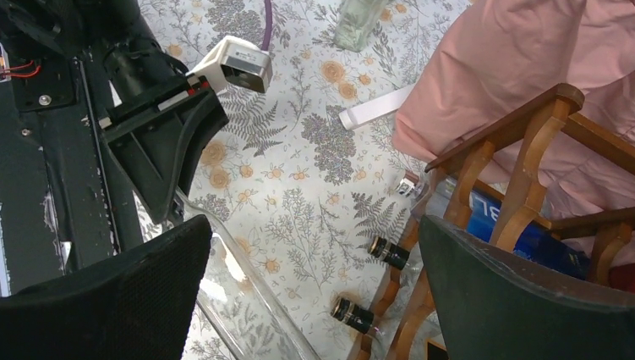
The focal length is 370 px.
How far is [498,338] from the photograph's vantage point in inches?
3.41

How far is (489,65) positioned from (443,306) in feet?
1.129

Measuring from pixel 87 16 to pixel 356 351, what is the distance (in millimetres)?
464

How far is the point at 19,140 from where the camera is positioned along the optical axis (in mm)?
480

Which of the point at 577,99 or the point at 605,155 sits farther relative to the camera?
the point at 605,155

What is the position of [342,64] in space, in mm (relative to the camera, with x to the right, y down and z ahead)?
(41, -193, 612)

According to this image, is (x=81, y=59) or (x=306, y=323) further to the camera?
(x=81, y=59)

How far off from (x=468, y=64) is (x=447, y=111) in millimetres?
82

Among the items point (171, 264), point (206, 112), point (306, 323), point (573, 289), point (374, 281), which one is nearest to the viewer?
point (573, 289)

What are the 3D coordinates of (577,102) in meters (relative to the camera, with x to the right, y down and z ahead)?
(0.245, -0.073, 0.340)

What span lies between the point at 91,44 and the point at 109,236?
0.257 m

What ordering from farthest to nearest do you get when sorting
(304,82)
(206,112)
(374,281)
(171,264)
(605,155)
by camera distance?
(304,82)
(374,281)
(605,155)
(206,112)
(171,264)

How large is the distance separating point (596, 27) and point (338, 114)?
0.349 m

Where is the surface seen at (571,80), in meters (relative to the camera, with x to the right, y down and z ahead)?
(0.242, -0.095, 0.344)

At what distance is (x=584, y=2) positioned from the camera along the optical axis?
0.295 meters

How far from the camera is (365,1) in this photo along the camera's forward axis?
1.751ft

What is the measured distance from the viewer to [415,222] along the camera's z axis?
1.712 feet

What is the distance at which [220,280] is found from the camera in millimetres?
489

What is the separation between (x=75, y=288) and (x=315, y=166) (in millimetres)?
487

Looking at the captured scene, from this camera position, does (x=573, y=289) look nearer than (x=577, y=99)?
Yes

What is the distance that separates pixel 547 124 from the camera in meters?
0.344

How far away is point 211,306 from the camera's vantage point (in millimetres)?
475

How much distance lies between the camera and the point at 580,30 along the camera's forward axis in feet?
1.011
